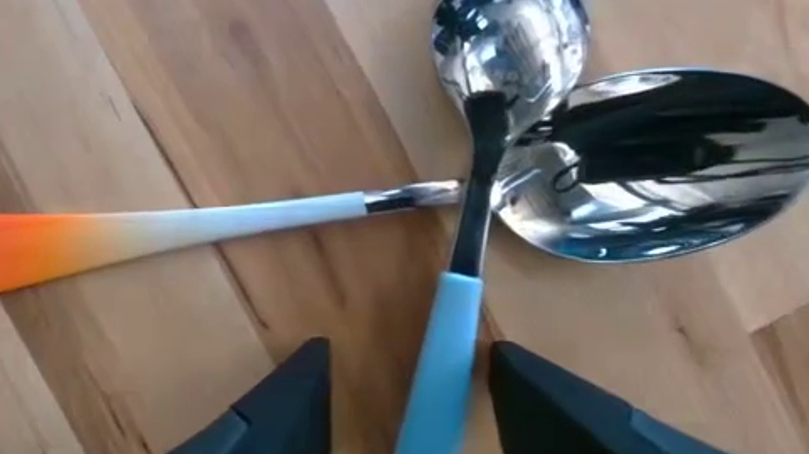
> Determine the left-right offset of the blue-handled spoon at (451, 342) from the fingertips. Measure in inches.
0.1 inches right.
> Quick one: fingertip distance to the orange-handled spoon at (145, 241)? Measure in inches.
About 2.3 inches.
